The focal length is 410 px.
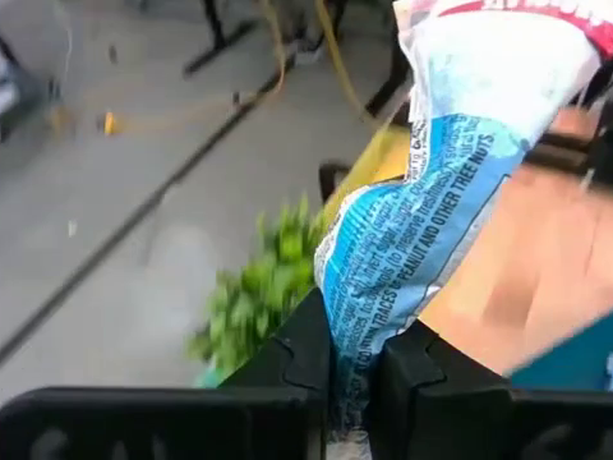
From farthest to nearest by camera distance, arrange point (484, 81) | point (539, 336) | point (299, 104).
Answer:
point (299, 104) > point (539, 336) > point (484, 81)

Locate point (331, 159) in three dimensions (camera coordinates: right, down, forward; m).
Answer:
(0.118, -0.345, 2.026)

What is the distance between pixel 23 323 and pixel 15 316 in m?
0.071

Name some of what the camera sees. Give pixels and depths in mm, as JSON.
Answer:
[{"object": "blue bar", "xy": [439, 192], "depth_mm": 69}]

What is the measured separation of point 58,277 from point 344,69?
6.325 ft

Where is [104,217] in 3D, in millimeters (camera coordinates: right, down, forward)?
(-1001, -60, 1997)

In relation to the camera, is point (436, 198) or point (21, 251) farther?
point (21, 251)

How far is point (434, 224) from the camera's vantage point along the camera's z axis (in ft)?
0.232

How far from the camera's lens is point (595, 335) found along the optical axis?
0.470 meters

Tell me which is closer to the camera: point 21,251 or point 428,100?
point 428,100

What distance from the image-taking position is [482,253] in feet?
1.984

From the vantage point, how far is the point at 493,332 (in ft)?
1.729

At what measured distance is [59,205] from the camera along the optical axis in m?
2.110

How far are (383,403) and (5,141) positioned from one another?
3241mm

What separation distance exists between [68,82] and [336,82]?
1990 mm

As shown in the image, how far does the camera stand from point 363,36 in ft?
9.048

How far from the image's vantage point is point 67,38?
3406 mm

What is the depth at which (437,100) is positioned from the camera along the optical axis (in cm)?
7.2
